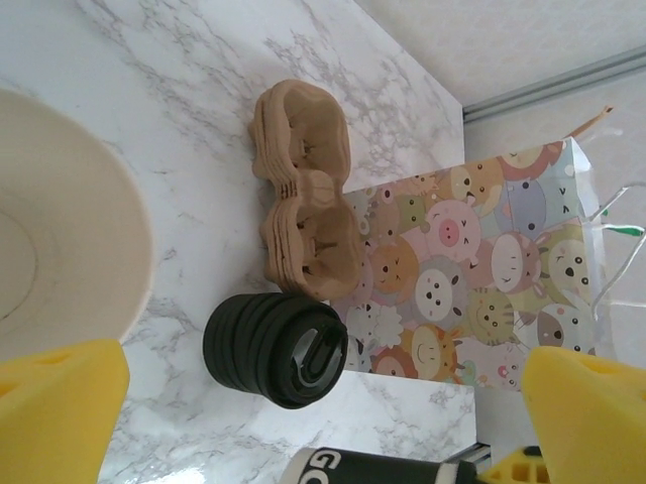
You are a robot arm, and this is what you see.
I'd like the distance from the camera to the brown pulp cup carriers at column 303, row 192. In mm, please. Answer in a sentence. The depth of the brown pulp cup carriers at column 303, row 192 is 381mm.
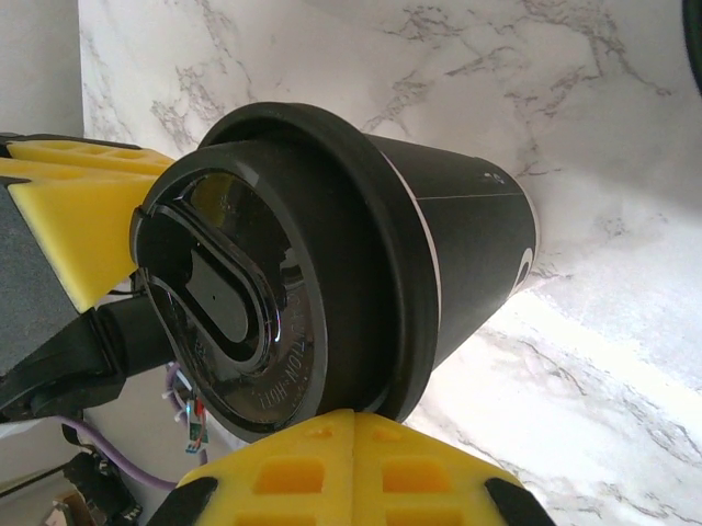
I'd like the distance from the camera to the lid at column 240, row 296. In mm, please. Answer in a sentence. The depth of the lid at column 240, row 296 is 88mm.
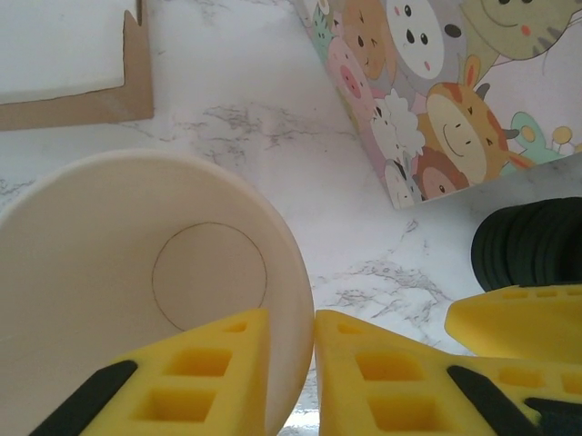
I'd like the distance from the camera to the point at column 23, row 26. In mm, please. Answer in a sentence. The depth of the point at column 23, row 26 is 276mm.
